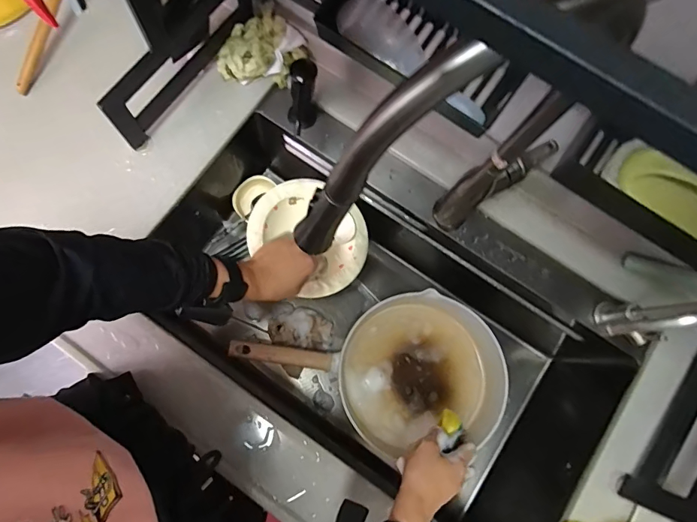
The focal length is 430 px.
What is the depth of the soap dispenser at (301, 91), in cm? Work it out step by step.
Opposite edges: (299, 58), (299, 134)
Actual span ≈ 11.3 cm
Span in the image = 134 - 58 = 76 px
Depth = focal length · actual span / span in the image = 430 · 11.3 / 76 = 63.9 cm
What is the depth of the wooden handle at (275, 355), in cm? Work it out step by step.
Opposite edges: (229, 347), (334, 362)
Actual span ≈ 18.2 cm
Span in the image = √((334 - 229)² + (362 - 347)²) = 106 px
Depth = focal length · actual span / span in the image = 430 · 18.2 / 106 = 73.8 cm
